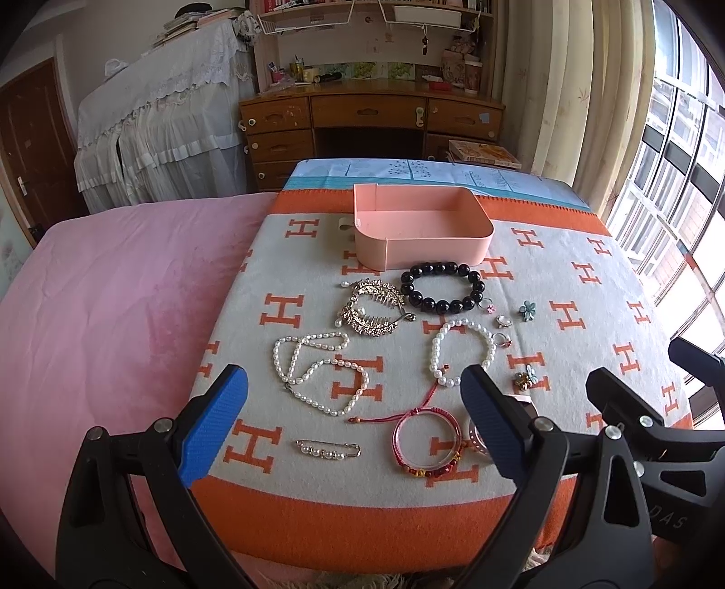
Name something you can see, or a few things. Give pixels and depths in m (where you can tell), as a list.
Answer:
- blanket (567, 290): 0.303 m
- silver brooch (374, 308): 0.302 m
- pearl necklace (309, 374)
- black bead bracelet (442, 288)
- pearl bracelet (462, 351)
- pink tray (422, 227): 0.393 m

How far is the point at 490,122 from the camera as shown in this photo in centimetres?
96.0

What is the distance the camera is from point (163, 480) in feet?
0.144

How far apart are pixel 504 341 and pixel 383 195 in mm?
267

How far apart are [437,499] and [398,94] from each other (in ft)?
4.071

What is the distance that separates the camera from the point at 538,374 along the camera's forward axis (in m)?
0.233

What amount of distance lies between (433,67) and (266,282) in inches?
63.63

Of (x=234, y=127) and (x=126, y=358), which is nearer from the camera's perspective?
(x=126, y=358)

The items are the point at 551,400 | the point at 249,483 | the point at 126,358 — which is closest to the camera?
the point at 249,483

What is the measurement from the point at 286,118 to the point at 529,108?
1.032 metres

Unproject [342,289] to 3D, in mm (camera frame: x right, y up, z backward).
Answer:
(-15, -6, -323)

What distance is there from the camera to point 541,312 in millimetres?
284

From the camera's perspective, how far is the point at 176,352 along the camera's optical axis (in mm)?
410

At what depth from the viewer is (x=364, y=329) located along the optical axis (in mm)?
280

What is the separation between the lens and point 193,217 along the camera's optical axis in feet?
2.256

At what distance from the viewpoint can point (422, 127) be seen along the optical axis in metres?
1.044

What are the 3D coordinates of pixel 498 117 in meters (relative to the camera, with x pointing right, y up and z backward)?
(0.617, 0.725, -0.934)

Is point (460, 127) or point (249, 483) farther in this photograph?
point (460, 127)
